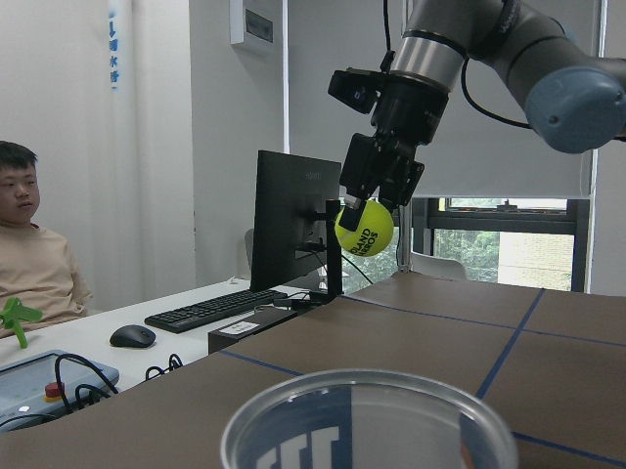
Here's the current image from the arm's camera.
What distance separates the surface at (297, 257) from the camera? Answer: 1169 millimetres
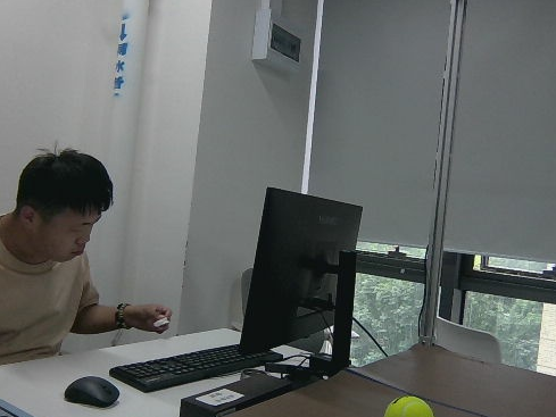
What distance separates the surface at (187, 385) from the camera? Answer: 1173 millimetres
